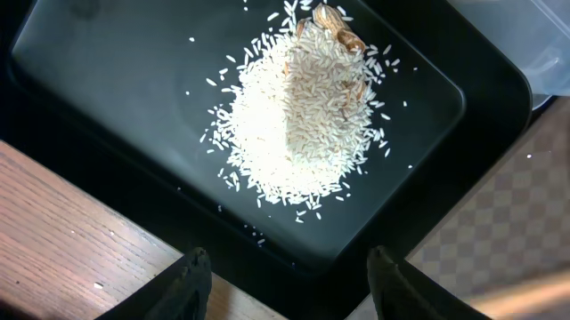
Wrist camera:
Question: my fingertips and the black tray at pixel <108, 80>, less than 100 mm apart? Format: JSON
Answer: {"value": false}

